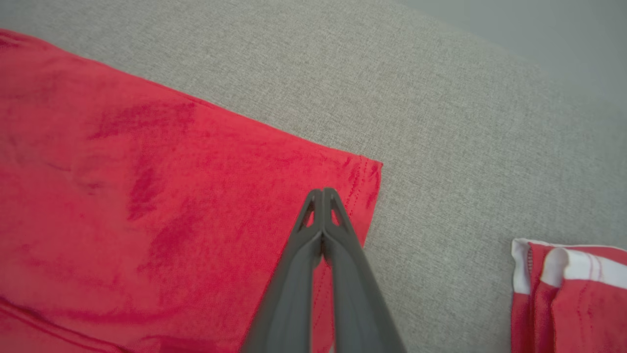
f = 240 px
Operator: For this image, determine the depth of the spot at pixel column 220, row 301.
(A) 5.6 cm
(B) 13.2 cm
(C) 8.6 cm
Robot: (B)
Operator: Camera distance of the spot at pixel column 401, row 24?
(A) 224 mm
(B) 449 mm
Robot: (A)
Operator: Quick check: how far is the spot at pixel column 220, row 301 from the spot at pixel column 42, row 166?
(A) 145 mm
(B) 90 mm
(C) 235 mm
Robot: (A)
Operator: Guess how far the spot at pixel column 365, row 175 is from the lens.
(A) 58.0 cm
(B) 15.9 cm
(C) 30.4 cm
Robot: (B)
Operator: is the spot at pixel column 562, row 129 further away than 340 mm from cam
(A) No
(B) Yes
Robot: (A)
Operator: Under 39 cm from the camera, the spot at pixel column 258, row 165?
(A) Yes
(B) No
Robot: (A)
